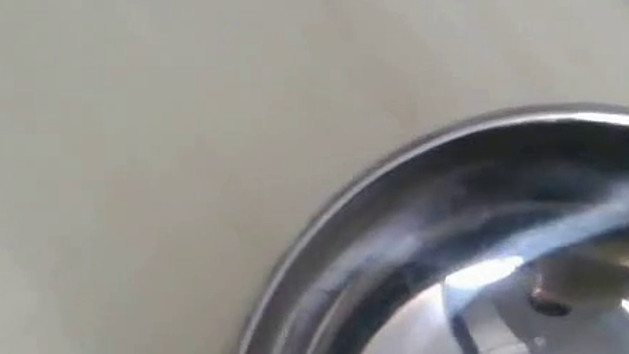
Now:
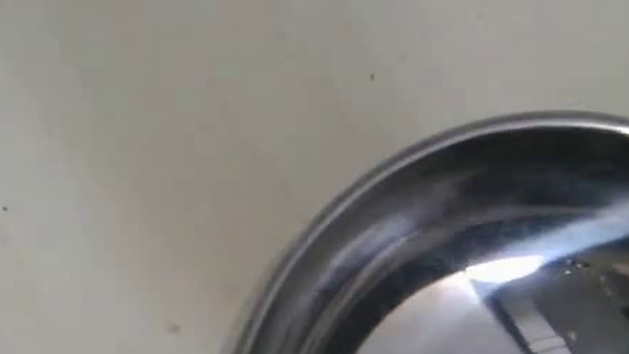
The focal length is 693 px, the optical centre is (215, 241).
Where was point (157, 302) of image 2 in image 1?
out of view
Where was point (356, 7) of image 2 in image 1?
out of view
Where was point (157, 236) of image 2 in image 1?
out of view
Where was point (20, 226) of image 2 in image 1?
out of view
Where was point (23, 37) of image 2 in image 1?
out of view
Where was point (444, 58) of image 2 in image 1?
out of view
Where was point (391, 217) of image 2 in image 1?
moved
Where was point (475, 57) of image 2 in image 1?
out of view
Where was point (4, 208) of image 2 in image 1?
out of view
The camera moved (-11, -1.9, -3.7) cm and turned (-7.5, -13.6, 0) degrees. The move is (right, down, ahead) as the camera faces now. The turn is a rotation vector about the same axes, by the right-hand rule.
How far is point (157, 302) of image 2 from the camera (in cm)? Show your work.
Same point in image 1: out of view, so can't triangulate
Depth by eye ≈ 20.6 cm
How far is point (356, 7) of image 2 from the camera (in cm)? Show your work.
Same point in image 1: out of view, so can't triangulate
Depth by eye ≈ 22.5 cm
